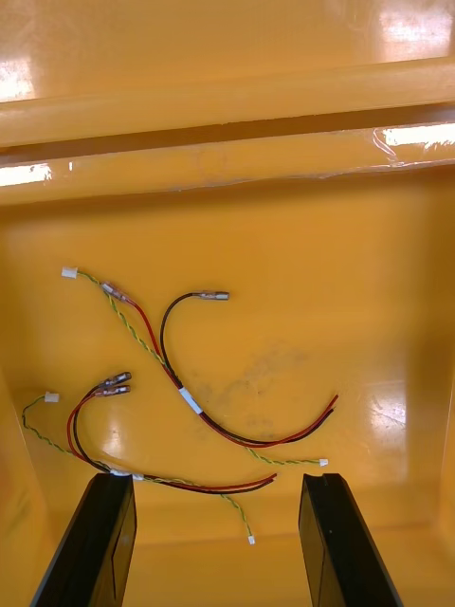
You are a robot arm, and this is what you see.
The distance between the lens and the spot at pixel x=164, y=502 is 11 in.
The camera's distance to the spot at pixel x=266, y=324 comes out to 9 in.
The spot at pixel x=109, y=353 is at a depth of 10 in.
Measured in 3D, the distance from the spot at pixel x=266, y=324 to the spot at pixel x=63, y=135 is 6 in.
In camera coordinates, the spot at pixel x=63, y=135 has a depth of 6 in.
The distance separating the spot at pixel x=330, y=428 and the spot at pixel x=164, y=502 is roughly 5 in.
